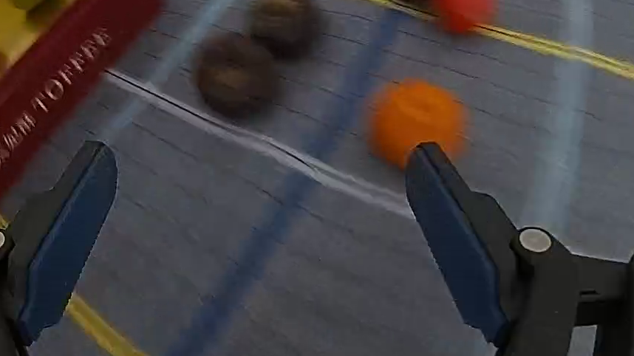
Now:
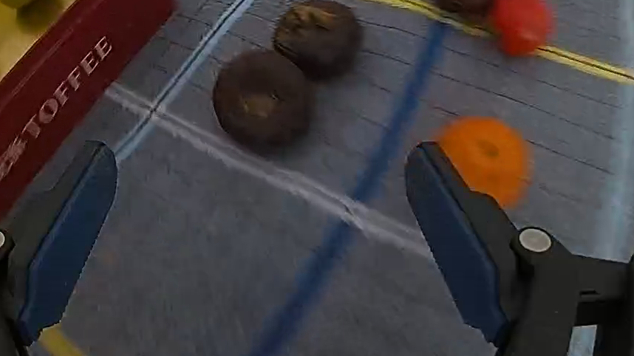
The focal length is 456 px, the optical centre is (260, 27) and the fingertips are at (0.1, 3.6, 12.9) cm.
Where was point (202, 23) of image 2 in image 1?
[188, 17]
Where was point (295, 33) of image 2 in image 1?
[264, 19]
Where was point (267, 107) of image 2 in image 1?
[240, 82]
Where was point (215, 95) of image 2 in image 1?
[198, 75]
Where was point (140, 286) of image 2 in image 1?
[128, 234]
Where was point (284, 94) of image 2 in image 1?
[254, 71]
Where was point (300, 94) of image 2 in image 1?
[267, 71]
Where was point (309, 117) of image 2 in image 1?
[274, 89]
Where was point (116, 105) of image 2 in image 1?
[113, 87]
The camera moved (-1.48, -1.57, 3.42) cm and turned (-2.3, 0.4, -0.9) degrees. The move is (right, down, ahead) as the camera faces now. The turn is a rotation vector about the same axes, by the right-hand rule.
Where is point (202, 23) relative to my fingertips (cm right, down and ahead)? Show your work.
Match in image 1: (188, 17)
Lens distortion: small
With the camera's turn undone = (188, 17) rotated by (2.3, -0.4, 0.9) degrees = (185, -3)
Disparity in y = -3 − 23 = -26 px
Pixels from centre = -3 − 27 = -30 px
Depth = (focal length × move down − pixels from centre × move ahead) / disparity = (456 × (-1.57) − (-30) × 3.42) / (-26) = (-715.92 − (-102.6)) / (-26) = -613.32 / (-26) = 23.6 cm
Right of the camera = (x − centre x) × depth / focal length = (202 − 260) × 23.6 / 456 = -3.0 cm
Down from the camera = (y − centre y) × depth / focal length = (23 − 27) × 23.6 / 456 = -0.2 cm
From the fingertips = (right, down, depth) − fingertips = (-3.0, -0.2, 23.6) − (0.1, 3.6, 12.9) = (-3.1, -3.8, 10.7) cm
Between the fingers? no
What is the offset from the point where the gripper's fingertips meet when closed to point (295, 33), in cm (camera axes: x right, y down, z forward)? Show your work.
Match in image 1: (264, 19)
Lens distortion: small
With the camera's turn undone = (264, 19) rotated by (2.3, -0.4, 0.9) degrees = (261, 1)
Disparity in x = 261 − 295 = -34 px
Pixels from centre = 261 − 260 = 1 px
Depth = (focal length × move right − pixels from centre × move ahead) / disparity = (456 × (-1.48) − 1 × 3.42) / (-34) = (-674.88 − 3.42) / (-34) = -678.3 / (-34) = 19.9 cm
Right of the camera = (x − centre x) × depth / focal length = (295 − 260) × 19.9 / 456 = 1.5 cm
Down from the camera = (y − centre y) × depth / focal length = (33 − 27) × 19.9 / 456 = 0.3 cm
From the fingertips = (right, down, depth) − fingertips = (1.5, 0.3, 19.9) − (0.1, 3.6, 12.9) = (1.4, -3.3, 7.0) cm
Between the fingers? no
